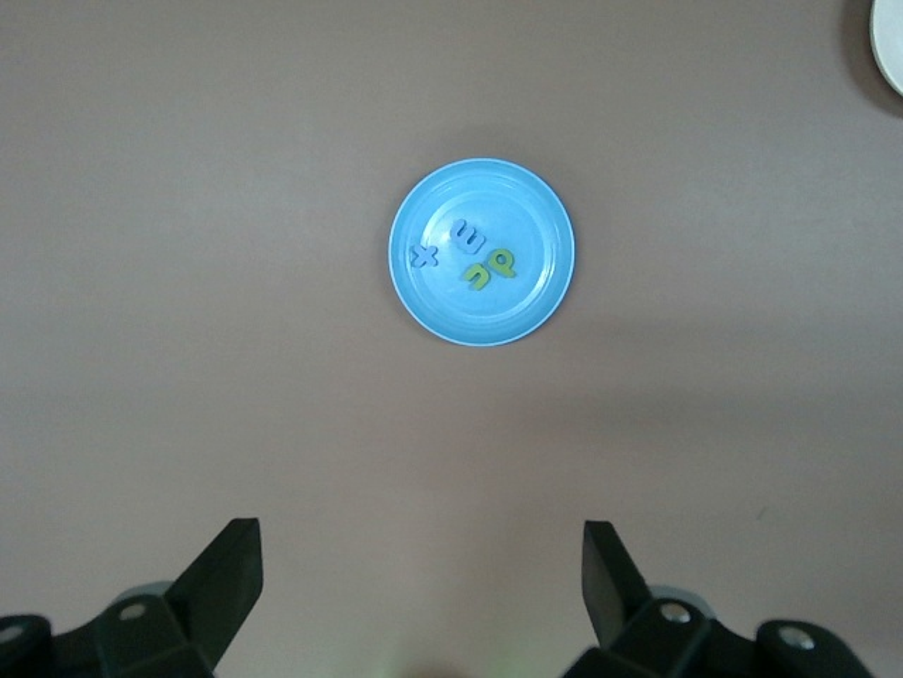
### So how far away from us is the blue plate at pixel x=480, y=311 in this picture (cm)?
61.4

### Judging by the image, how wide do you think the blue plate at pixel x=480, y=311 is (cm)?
20.0

